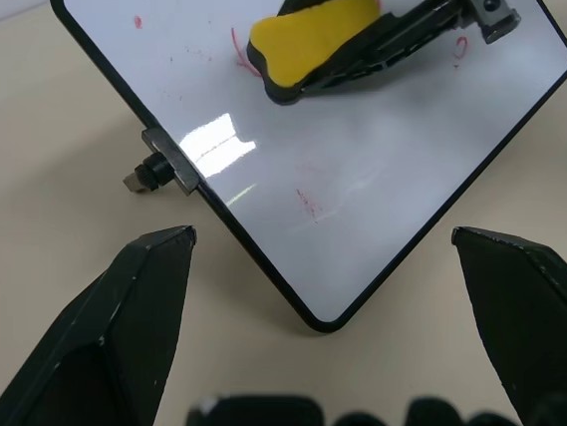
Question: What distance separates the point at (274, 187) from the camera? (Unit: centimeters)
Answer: About 18.0 centimeters

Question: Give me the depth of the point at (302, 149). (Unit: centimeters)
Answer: About 18.8 centimeters

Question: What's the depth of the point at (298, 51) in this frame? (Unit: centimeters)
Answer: About 17.4 centimeters

